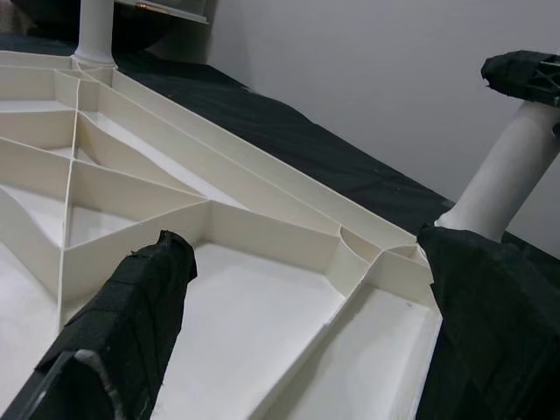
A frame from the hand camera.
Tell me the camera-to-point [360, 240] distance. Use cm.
27.4
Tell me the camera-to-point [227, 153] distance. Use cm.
36.2
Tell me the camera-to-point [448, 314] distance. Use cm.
8.7
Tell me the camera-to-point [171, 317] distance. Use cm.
8.3
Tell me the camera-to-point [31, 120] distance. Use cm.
27.9
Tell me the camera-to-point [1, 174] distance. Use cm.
23.6
